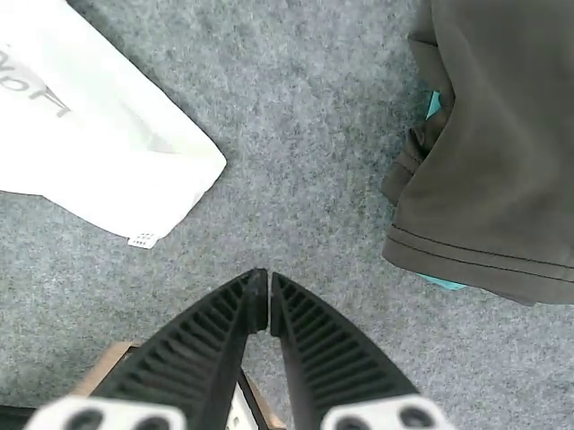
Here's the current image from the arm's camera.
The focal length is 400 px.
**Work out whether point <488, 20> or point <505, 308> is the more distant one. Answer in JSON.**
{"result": "point <505, 308>"}

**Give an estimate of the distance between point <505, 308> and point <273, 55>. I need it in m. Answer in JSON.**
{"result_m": 0.219}

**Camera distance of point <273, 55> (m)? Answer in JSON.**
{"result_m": 0.224}

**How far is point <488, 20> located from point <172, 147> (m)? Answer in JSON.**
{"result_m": 0.177}

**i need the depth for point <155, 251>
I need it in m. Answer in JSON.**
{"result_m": 0.242}

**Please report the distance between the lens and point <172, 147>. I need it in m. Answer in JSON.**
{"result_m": 0.230}

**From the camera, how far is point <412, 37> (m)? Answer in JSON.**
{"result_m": 0.225}

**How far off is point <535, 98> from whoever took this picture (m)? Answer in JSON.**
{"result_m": 0.207}

